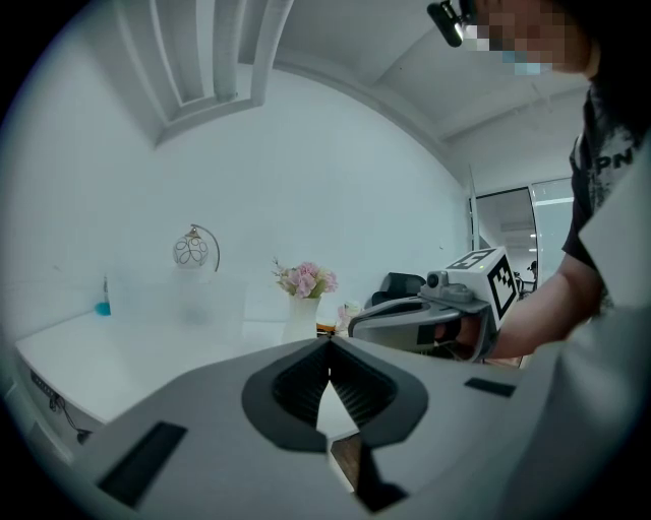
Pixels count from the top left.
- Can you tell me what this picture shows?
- A wide-angle view past a gripper's dark jaws shows a white room with a table, a vase of flowers, a decorative lamp, and a person in a dark shirt holding another gripper device.
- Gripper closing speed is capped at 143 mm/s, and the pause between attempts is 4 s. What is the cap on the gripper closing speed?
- The gripper closing speed is capped at 143 mm/s.
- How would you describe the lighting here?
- Cool, soft indoor light
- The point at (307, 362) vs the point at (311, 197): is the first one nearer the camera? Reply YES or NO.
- YES
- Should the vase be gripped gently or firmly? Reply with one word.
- Gently
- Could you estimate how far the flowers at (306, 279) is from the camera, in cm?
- Its depth is about 30.2 centimetres.
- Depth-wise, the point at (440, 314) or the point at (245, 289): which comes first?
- That would be the point at (440, 314).
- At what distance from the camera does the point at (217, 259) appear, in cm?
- 59.6 centimetres.
